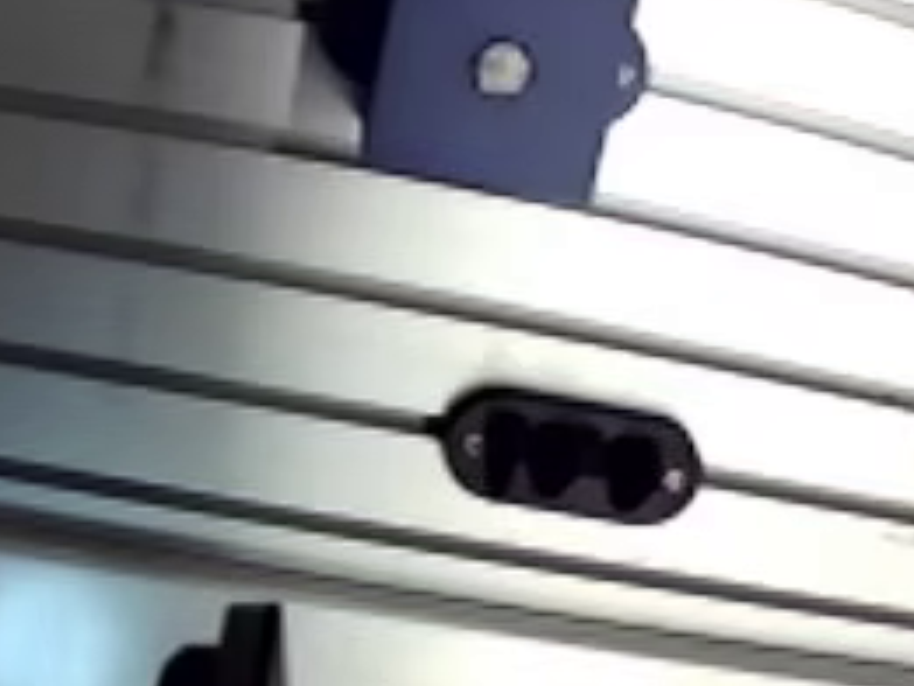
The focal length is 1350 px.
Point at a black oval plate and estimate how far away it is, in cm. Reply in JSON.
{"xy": [572, 456], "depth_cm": 51.5}
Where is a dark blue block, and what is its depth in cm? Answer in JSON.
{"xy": [488, 61], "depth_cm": 39.6}
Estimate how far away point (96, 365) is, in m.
0.519
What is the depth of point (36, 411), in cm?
52.3
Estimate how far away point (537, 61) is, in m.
0.398
